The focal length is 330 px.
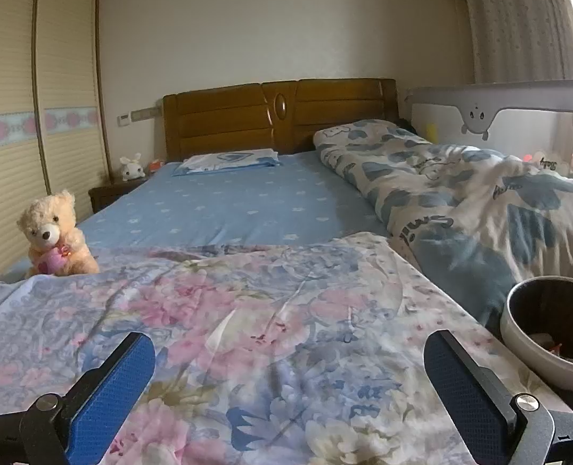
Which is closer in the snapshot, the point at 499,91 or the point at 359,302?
the point at 359,302

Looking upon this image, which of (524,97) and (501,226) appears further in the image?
(524,97)

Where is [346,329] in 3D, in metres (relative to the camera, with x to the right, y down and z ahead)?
(0.065, 0.106, 0.345)

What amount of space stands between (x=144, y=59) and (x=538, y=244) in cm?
276.0

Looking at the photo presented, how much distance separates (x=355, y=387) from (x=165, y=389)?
0.177 metres

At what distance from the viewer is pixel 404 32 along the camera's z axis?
2162mm

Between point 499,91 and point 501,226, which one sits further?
point 499,91

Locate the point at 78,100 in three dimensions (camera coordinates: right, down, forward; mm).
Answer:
(-1569, -1006, 1981)

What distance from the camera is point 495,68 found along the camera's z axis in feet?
6.168

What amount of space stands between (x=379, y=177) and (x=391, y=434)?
0.953m

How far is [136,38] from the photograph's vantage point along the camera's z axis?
7.024 ft

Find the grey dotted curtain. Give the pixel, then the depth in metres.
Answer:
(521, 7), 1.366 metres

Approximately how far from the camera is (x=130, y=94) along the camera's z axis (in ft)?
7.536

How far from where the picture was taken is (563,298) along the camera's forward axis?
1.090ft

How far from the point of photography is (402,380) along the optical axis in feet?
0.855

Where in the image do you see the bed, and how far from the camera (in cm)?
[249, 369], 29.8 cm

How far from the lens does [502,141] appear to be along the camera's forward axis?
117.4 centimetres

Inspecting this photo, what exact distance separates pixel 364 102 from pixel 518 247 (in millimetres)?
2124

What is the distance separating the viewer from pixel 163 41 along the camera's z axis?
217.2cm
